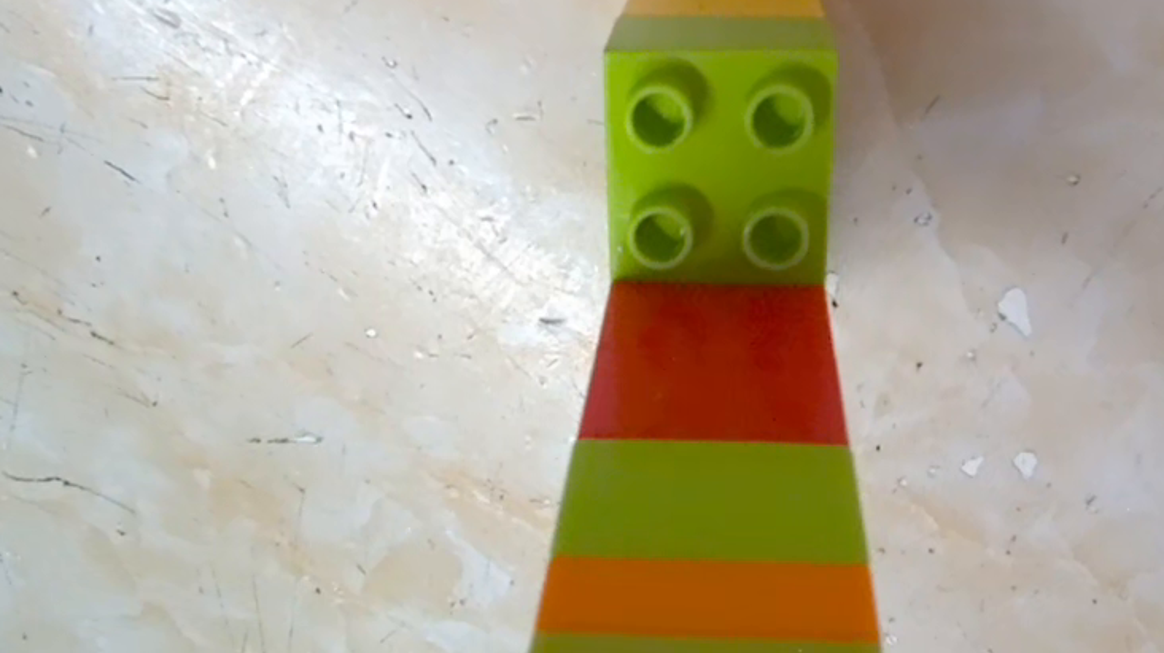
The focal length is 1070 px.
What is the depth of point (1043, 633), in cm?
25.3
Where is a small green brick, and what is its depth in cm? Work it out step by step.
Location: (655, 494)
Opposite edges: (561, 497), (857, 505)
Apparent size = √((857 − 561)² + (505 − 497)²) = 296 px
Physical size ≈ 3.1 cm
Depth = focal length × physical size / apparent size = 1070 × 3.1 / 296 = 11.2 cm
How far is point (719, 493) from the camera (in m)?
0.113
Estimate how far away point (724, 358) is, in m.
0.137
